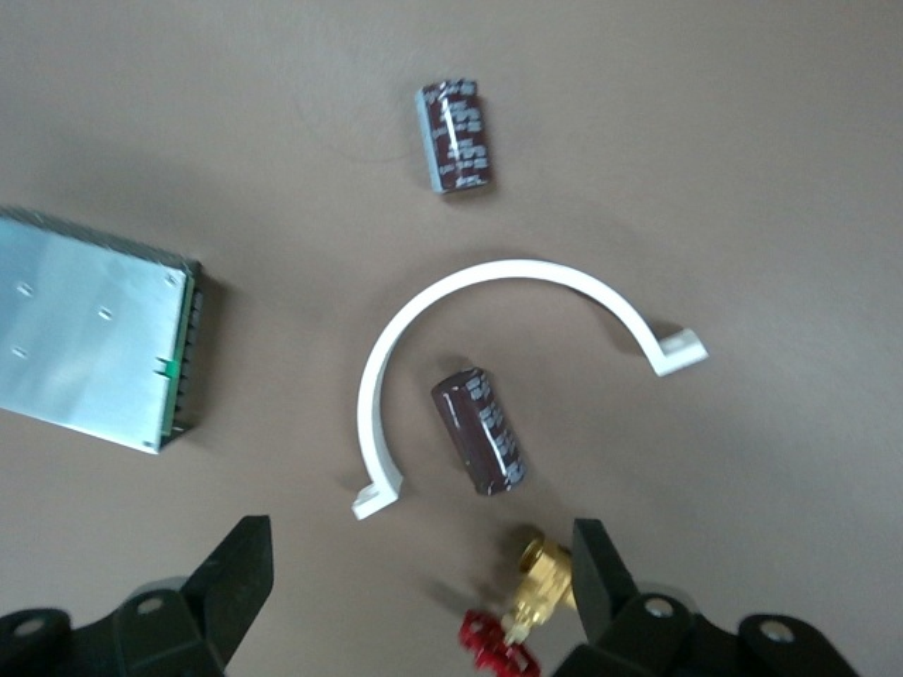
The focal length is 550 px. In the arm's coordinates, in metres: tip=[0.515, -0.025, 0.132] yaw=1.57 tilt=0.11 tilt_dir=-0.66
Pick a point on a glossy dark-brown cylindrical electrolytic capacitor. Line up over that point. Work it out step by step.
Glossy dark-brown cylindrical electrolytic capacitor: at (466, 401)
Spot straight below the gripper: (451, 428)
Gap right in the image ≈ 0.008 m
Gap up in the image ≈ 0.014 m
Image right, in the arm's axes = (cos(yaw), sin(yaw)) = (cos(1.57), sin(1.57)) = (0.001, 1.000)
Image up, in the arm's axes = (-sin(yaw), cos(yaw)) = (-1.000, 0.001)
Move = gap right * image right + gap up * image up = 0.008 * (0.001, 1.000) + 0.014 * (-1.000, 0.001) = (-0.014, 0.008) m
Target = tip + move = (0.515, -0.025) + (-0.014, 0.008) = (0.501, -0.017) m
Distance to move = sqrt((-0.014)^2 + 0.008^2) = 0.016 m
Lined up before the move (within 0.02 m)? 0.016 < 0.02, so yes
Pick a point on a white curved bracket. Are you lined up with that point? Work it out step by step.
White curved bracket: at (672, 353)
Spot straight below the gripper: (451, 428)
Gap right in the image ≈ 0.108 m
Gap up in the image ≈ 0.037 m
Image right, in the arm's axes = (cos(yaw), sin(yaw)) = (cos(1.57), sin(1.57)) = (0.001, 1.000)
Image up, in the arm's axes = (-sin(yaw), cos(yaw)) = (-1.000, 0.001)
Move = gap right * image right + gap up * image up = 0.108 * (0.001, 1.000) + 0.037 * (-1.000, 0.001) = (-0.037, 0.108) m
Target = tip + move = (0.515, -0.025) + (-0.037, 0.108) = (0.478, 0.083) m
Distance to move = sqrt((-0.037)^2 + 0.108^2) = 0.114 m
Lined up (within 0.02 m)? 0.114 >= 0.02, so no
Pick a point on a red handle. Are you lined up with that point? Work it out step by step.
Red handle: at (481, 635)
Spot straight below the gripper: (451, 428)
Gap right in the image ≈ 0.015 m
Gap up in the image ≈ -0.120 m
Image right, in the arm's axes = (cos(yaw), sin(yaw)) = (cos(1.57), sin(1.57)) = (0.001, 1.000)
Image up, in the arm's axes = (-sin(yaw), cos(yaw)) = (-1.000, 0.001)
Move = gap right * image right + gap up * image up = 0.015 * (0.001, 1.000) + (-0.120) * (-1.000, 0.001) = (0.120, 0.015) m
Target = tip + move = (0.515, -0.025) + (0.120, 0.015) = (0.635, -0.010) m
Distance to move = sqrt(0.120^2 + 0.015^2) = 0.121 m
Lined up (within 0.02 m)? 0.121 >= 0.02, so no
